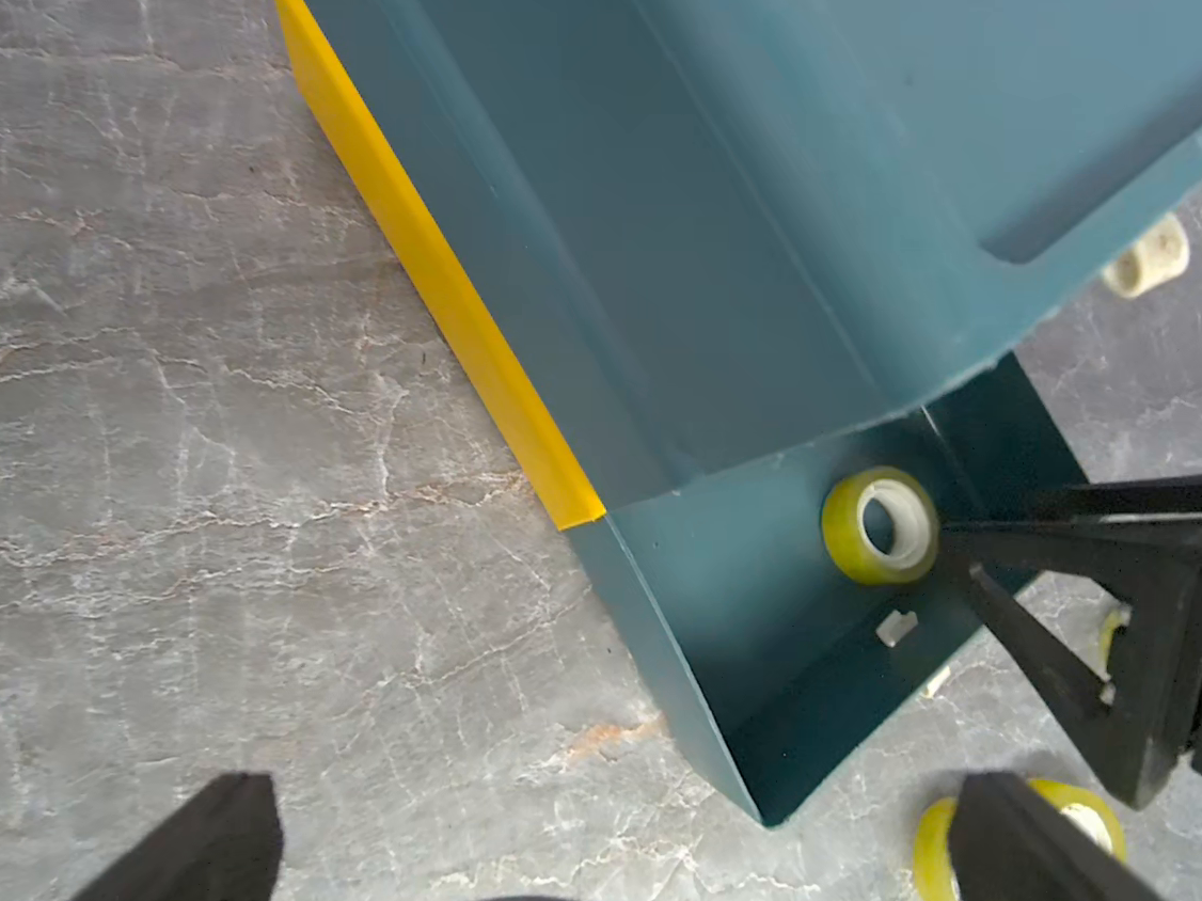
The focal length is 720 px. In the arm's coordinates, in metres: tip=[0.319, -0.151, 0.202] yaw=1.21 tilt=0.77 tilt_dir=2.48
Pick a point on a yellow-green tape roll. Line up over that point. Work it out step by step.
Yellow-green tape roll: pixel (881, 486)
Where the gripper would land: (463, 680)
Offset right in the picture ≈ 0.173 m
Offset up in the picture ≈ 0.072 m
Picture right, in the arm's axes = (cos(yaw), sin(yaw)) = (cos(1.21), sin(1.21)) = (0.353, 0.936)
Picture up, in the arm's axes = (-sin(yaw), cos(yaw)) = (-0.936, 0.353)
Move = offset right × picture right + offset up × picture up = 0.173 × (0.353, 0.936) + 0.072 × (-0.936, 0.353) = (-0.006, 0.187) m
New position = tip + move = (0.319, -0.151) + (-0.006, 0.187) = (0.313, 0.036) m
Distance to move = √((-0.006)² + 0.187²) = 0.187 m
Lined up already (within 0.02 m)? 0.187 ≥ 0.02, so no
